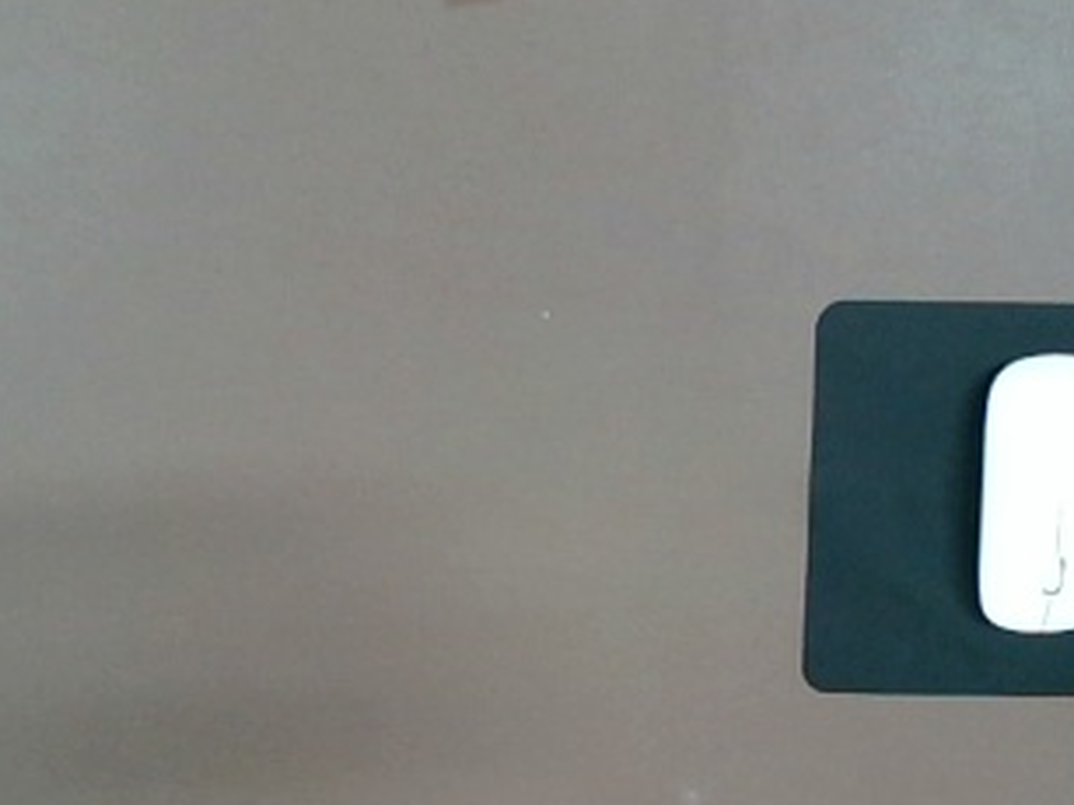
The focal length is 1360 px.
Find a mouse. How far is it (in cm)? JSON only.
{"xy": [1058, 411], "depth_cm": 52.8}
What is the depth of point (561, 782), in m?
0.58
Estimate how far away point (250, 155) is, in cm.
53.5
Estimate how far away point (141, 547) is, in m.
0.57
